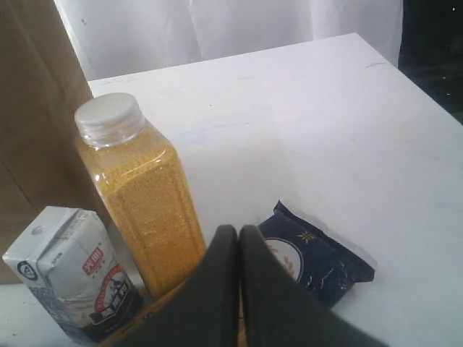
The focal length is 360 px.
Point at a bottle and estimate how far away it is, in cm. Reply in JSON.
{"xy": [141, 187], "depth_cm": 22.3}
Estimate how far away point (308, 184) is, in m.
0.364
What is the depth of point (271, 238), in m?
0.287
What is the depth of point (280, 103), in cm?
51.0
